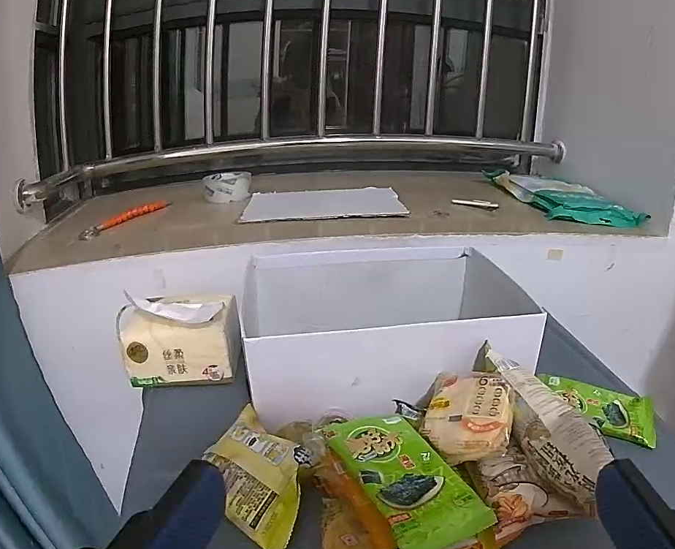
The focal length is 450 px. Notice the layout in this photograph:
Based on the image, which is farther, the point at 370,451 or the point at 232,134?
the point at 232,134

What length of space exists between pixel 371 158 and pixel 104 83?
2.314ft

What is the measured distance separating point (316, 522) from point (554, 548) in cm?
19.5

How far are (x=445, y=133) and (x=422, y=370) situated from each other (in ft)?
2.65

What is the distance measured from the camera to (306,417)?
413 mm

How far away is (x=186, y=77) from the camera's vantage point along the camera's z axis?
937 millimetres

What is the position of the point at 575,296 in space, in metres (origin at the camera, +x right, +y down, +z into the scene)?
(0.414, 0.031, 0.711)

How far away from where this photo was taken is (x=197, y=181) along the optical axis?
1.06 meters

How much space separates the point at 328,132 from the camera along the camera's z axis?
1.03m

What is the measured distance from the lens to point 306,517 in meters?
0.33

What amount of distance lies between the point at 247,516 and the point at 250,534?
1.5cm

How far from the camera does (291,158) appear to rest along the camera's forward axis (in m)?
1.13

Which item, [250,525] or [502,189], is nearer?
[250,525]

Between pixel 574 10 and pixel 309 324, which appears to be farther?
pixel 574 10

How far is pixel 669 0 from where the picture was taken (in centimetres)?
57.8

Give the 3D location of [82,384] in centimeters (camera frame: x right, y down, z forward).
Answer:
(-43.1, 16.3, 64.6)

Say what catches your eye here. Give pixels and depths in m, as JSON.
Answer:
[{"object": "white box", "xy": [394, 353], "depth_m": 0.394}, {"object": "green packet", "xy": [405, 485], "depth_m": 0.292}, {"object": "tissue pack", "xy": [179, 349], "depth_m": 0.479}]

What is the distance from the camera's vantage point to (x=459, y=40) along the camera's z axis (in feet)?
3.21
